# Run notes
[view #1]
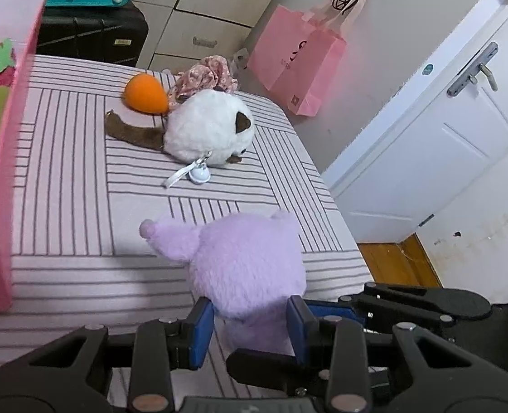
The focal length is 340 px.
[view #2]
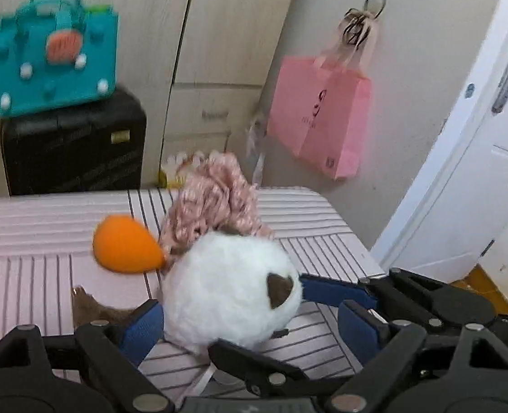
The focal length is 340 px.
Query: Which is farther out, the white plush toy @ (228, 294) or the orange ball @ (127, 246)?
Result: orange ball
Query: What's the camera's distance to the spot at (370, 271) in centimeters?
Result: 31.4
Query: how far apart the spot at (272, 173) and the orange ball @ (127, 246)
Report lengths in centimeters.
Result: 95.0
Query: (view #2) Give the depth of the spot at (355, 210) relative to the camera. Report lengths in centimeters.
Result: 86.7
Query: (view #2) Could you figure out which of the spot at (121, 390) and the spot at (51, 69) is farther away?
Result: spot at (51, 69)
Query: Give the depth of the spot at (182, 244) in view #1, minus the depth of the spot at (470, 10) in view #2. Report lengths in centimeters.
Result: -34.3
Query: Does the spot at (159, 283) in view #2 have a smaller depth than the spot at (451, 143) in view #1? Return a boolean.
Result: true
